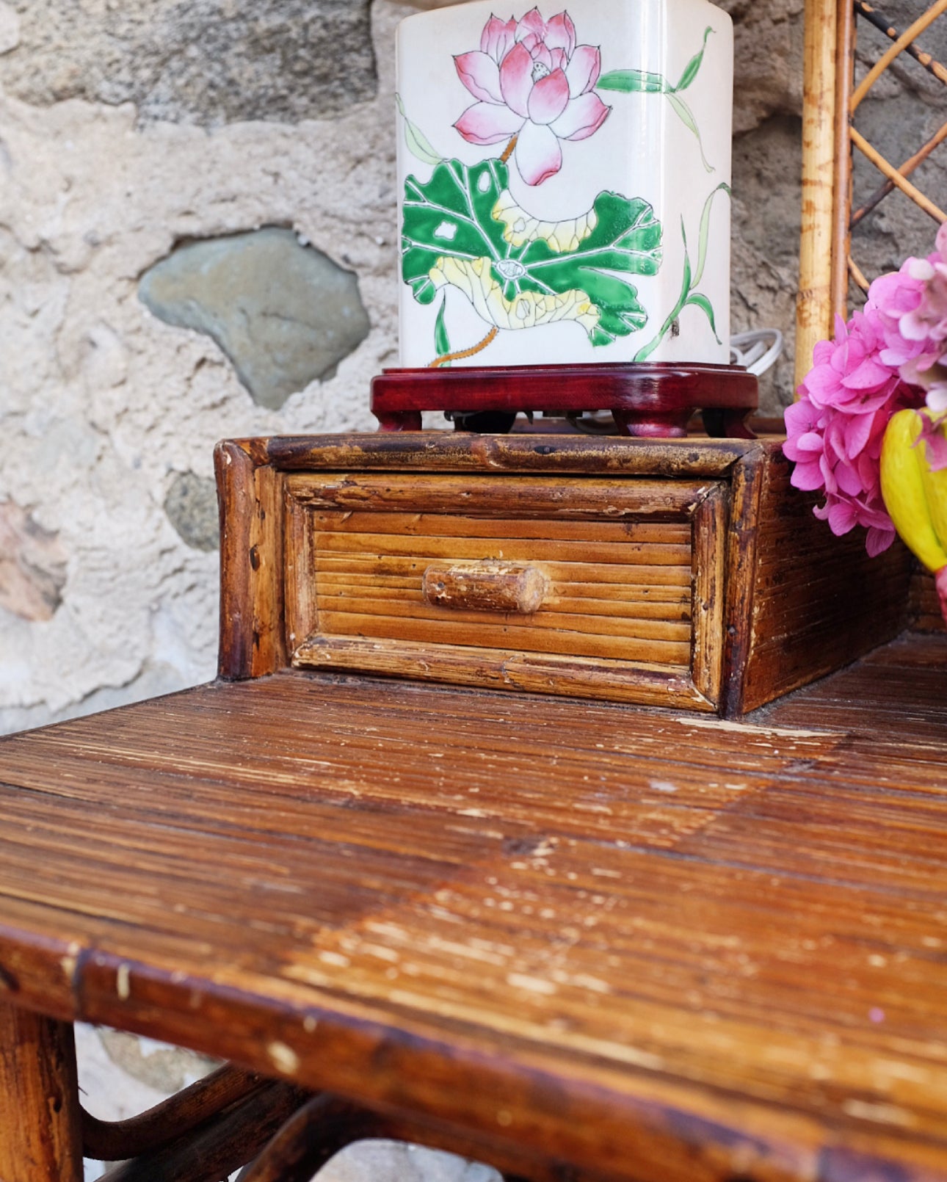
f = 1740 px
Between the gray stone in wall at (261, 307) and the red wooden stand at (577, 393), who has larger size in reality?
The red wooden stand.
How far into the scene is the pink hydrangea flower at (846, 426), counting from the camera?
64.5 centimetres.
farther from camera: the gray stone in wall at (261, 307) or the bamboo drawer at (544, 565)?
The gray stone in wall.
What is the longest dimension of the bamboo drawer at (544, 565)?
27.5 centimetres.
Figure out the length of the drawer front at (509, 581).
17.5 centimetres.
